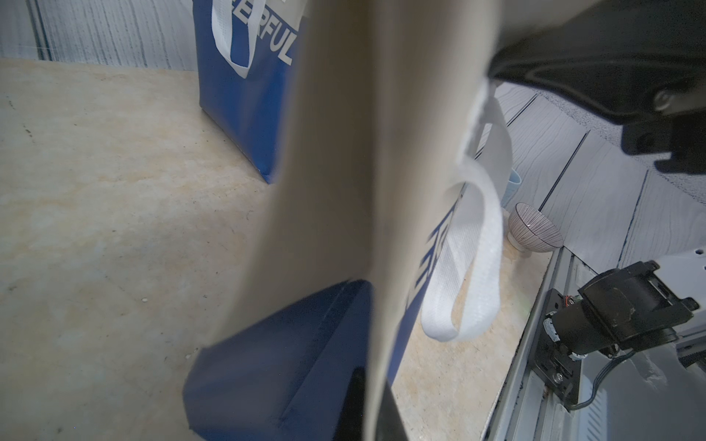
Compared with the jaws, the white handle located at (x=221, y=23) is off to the left.
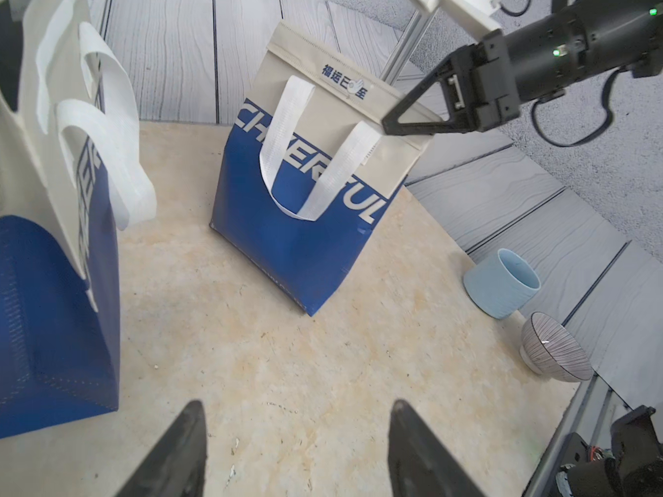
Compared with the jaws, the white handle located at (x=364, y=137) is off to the right.
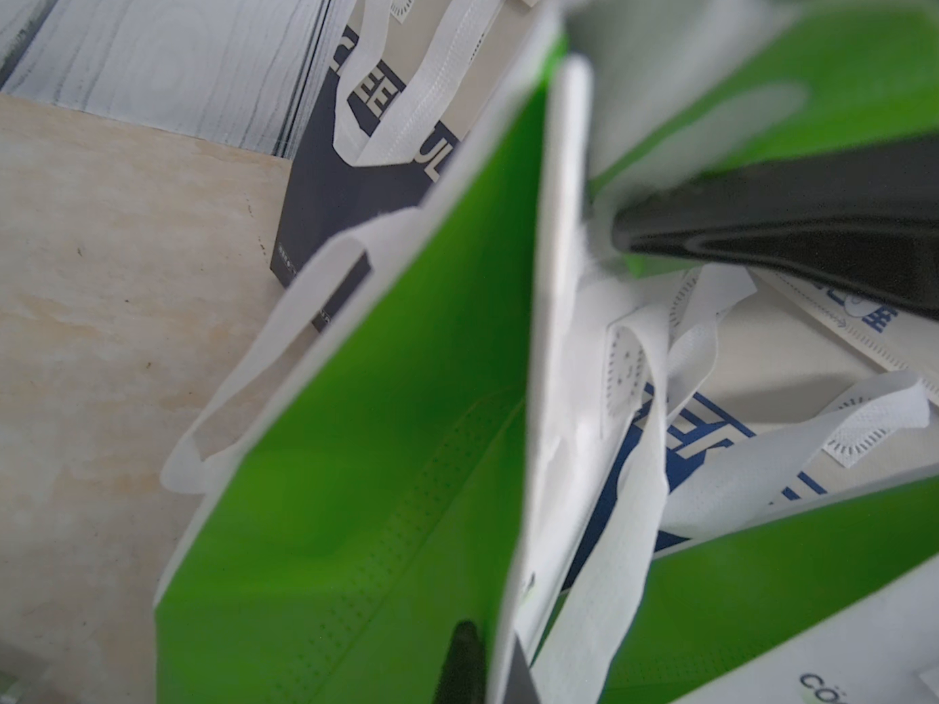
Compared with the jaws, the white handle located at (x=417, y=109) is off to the left.
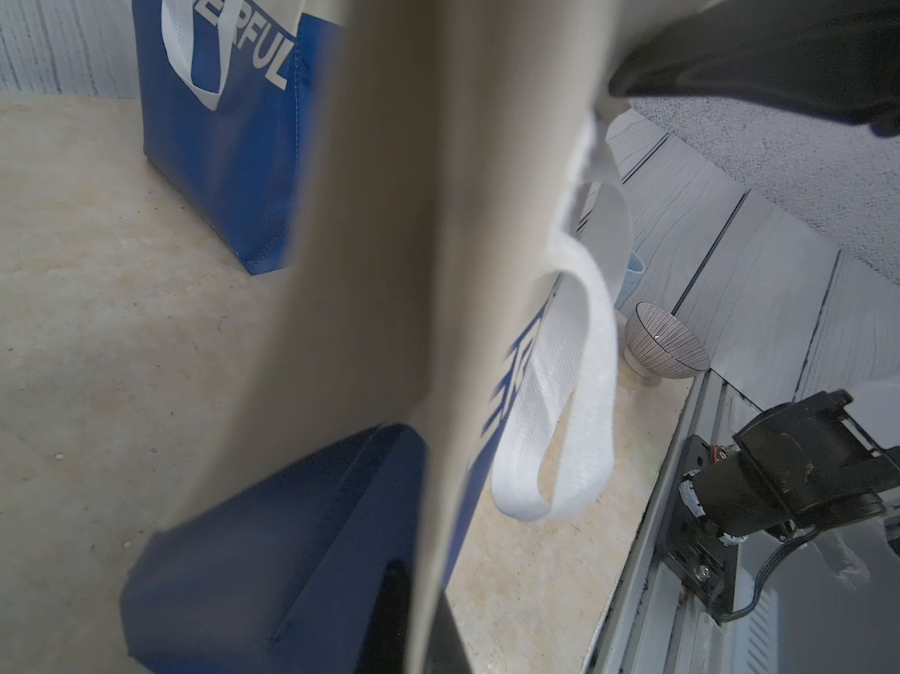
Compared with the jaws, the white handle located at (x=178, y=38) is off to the left.
